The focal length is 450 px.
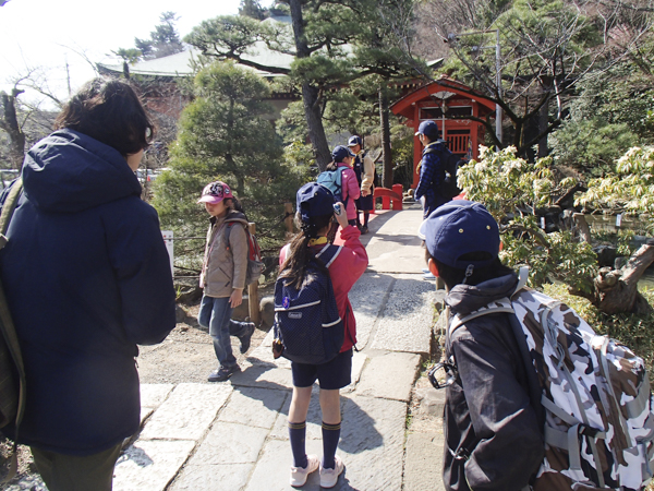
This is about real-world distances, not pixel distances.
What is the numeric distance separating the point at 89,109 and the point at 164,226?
543cm

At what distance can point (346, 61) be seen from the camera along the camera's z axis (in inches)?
346

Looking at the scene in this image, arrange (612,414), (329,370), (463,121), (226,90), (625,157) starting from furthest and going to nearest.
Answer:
(463,121), (226,90), (625,157), (329,370), (612,414)

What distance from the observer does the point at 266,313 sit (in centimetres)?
528

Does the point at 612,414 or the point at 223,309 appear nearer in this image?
the point at 612,414

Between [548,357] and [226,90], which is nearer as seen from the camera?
[548,357]

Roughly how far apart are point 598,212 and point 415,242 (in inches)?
273

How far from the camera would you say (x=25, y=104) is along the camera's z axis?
10.8 m

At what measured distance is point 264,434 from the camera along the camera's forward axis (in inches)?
108

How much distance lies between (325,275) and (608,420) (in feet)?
3.86

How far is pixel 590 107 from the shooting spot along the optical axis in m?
12.9

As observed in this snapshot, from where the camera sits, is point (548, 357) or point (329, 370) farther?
point (329, 370)

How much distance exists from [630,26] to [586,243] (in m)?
8.56

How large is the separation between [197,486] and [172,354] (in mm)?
2723

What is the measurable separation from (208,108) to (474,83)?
8676 millimetres

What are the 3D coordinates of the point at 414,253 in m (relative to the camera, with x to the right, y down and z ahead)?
(1.23, 0.11, 6.35)

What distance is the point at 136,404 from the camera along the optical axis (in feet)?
4.98

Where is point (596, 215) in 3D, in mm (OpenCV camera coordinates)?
(6712, -746, 11281)

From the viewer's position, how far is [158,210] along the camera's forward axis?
658cm

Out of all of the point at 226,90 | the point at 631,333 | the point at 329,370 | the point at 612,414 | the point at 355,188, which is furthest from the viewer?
the point at 226,90

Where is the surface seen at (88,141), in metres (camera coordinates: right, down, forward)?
(-0.75, -0.33, 1.42)

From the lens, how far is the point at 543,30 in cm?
963

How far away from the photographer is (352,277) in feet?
7.07
